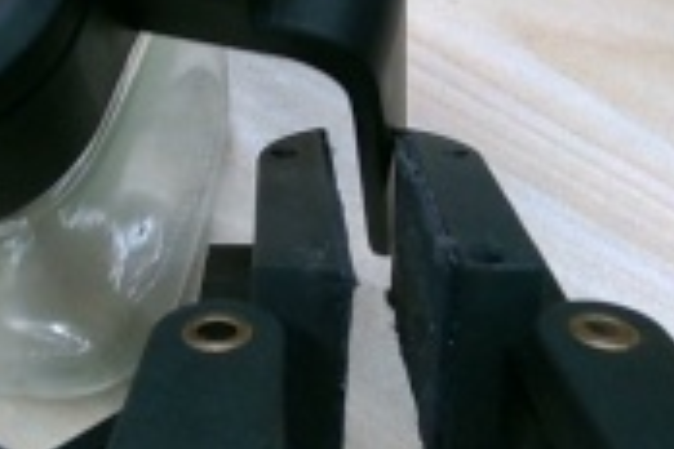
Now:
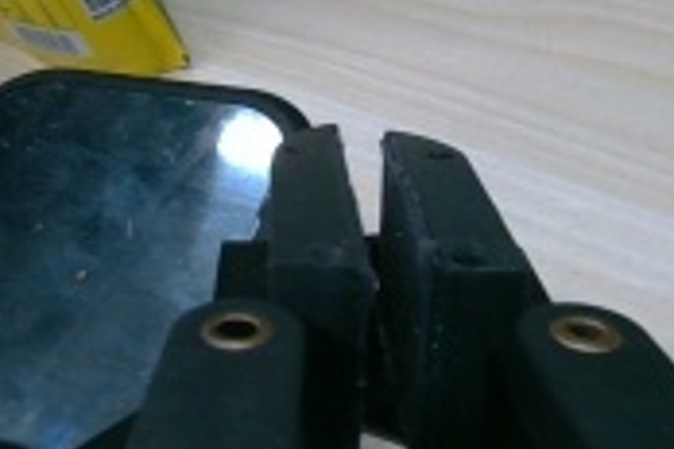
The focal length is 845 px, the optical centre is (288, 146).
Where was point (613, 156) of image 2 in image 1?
hidden
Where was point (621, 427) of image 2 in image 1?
on the gripper
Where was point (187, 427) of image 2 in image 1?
on the gripper
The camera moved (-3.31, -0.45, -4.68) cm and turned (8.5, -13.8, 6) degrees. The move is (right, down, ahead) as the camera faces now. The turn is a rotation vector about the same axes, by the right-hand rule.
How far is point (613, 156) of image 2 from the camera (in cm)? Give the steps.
In image 1: hidden, so can't triangulate
Estimated depth: about 21.8 cm
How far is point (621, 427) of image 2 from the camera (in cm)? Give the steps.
In image 1: it moves with the camera, so can't triangulate
Estimated depth: about 5.9 cm
